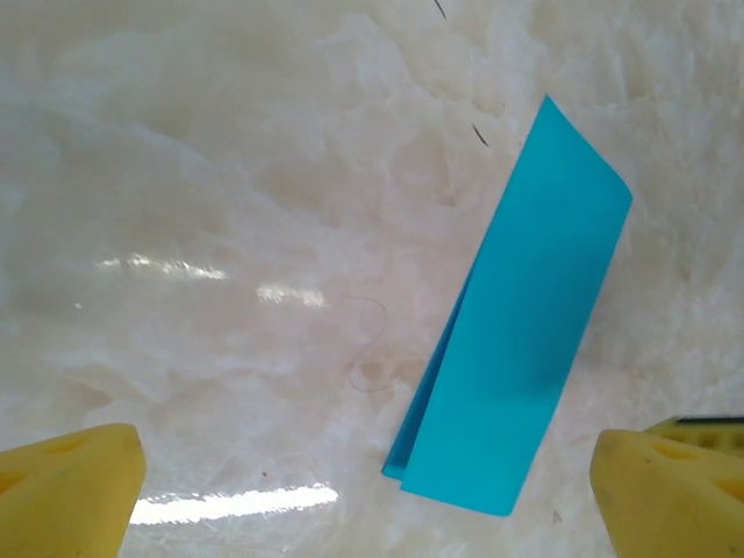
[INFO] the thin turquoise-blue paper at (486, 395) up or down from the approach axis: down
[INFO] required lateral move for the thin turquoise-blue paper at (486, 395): right
